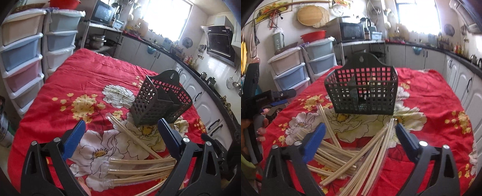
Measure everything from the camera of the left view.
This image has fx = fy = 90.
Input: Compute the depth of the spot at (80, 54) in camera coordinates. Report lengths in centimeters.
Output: 45.2 centimeters.
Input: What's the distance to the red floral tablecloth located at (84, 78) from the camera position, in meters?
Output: 0.313 meters.
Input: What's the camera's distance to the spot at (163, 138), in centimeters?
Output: 8.7 centimeters.
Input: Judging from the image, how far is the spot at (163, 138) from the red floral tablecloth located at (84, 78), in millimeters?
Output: 307 millimeters.
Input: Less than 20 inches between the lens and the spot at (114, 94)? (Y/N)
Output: Y.
